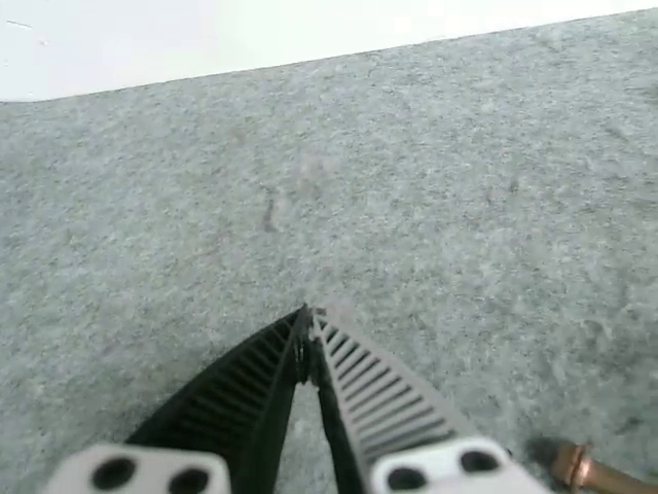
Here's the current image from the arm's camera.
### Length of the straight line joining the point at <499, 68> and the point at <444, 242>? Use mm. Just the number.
192

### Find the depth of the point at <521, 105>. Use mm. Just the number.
329

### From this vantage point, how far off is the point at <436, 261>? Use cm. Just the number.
25

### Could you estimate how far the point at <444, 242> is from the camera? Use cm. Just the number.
25

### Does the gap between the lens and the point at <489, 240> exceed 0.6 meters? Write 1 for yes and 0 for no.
0

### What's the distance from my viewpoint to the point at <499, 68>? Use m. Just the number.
0.37

